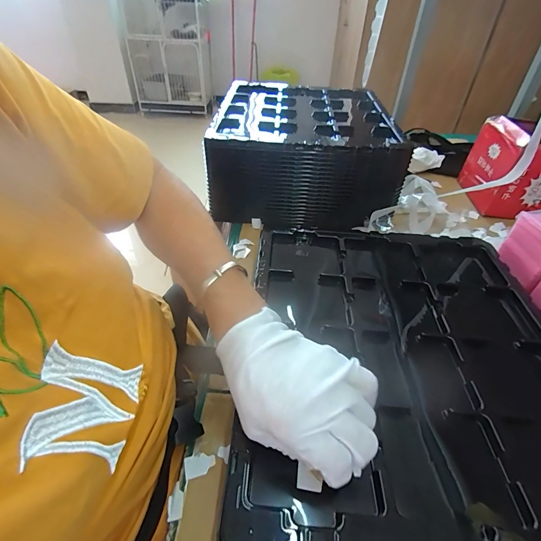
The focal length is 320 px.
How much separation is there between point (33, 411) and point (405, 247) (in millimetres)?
434

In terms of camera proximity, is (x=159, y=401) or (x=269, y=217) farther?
(x=269, y=217)

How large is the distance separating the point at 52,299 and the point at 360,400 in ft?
0.700

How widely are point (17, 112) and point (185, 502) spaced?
0.314 m

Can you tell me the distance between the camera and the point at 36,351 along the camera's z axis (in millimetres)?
185

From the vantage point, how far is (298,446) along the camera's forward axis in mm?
215

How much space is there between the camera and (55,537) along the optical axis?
0.165m

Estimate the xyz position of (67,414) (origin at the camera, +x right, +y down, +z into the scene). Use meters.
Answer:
(-0.116, 0.081, 0.188)

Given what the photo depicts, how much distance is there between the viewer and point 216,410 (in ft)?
1.106

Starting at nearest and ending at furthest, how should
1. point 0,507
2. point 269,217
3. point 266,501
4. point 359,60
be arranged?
point 0,507, point 266,501, point 269,217, point 359,60

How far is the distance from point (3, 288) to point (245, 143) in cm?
39.0

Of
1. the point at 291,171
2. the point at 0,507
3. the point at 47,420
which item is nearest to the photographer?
the point at 0,507

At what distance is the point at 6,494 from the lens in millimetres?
149

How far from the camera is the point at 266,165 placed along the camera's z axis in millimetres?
509

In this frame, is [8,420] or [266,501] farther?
[266,501]

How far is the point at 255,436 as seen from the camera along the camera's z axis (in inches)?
9.52

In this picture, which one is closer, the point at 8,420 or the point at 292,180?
the point at 8,420

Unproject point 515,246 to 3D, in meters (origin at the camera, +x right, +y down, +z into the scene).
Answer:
(0.323, -0.033, 0.424)

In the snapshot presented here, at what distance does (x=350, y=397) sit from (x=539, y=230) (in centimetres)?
34.9

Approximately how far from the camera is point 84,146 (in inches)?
9.47

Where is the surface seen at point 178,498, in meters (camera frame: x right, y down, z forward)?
(-0.078, 0.192, 0.284)

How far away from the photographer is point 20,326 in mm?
179

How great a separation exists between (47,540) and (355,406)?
7.23 inches
